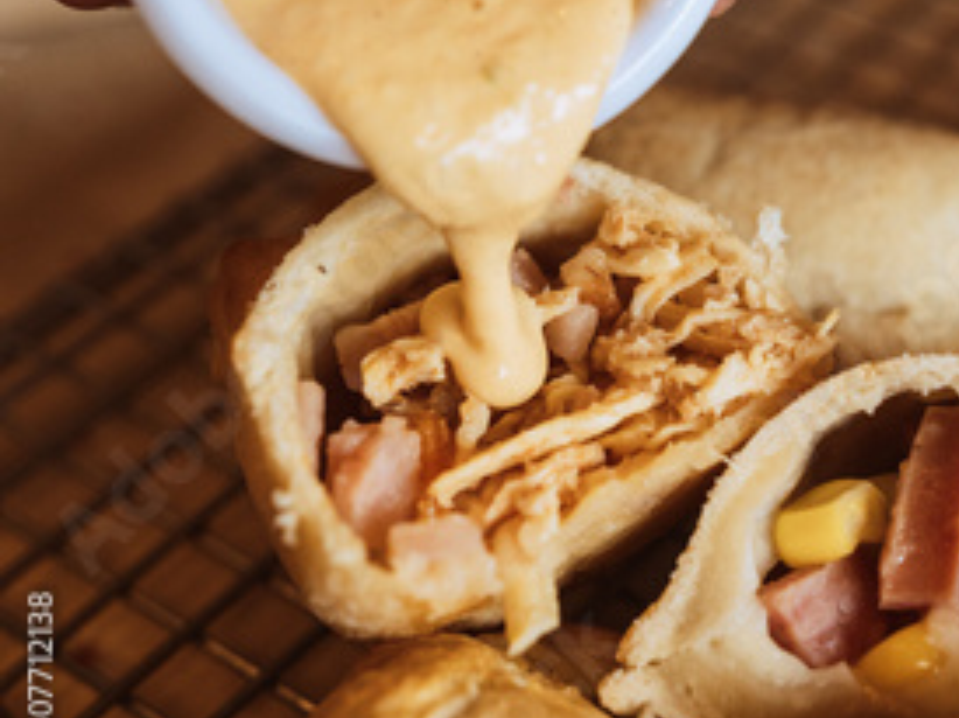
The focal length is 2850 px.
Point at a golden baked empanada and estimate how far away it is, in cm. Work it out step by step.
Pixel: (463, 464)
Edges: (253, 492), (785, 302)
Size in the image = √((785 − 253)² + (492 − 302)²) = 565 px
Actual size ≈ 5.9 cm
Depth = focal length × actual size / size in the image = 2850 × 5.9 / 565 = 29.8 cm
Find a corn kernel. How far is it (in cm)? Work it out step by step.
Pixel: (831, 523)
Edges: (778, 544), (883, 499)
Size in the image = √((883 − 778)² + (544 − 499)²) = 114 px
Actual size ≈ 1.2 cm
Depth = focal length × actual size / size in the image = 2850 × 1.2 / 114 = 30.0 cm
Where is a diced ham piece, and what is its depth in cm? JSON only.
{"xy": [953, 506], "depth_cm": 28.8}
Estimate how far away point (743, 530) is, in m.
0.290
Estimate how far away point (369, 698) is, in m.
0.277
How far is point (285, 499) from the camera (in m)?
0.284
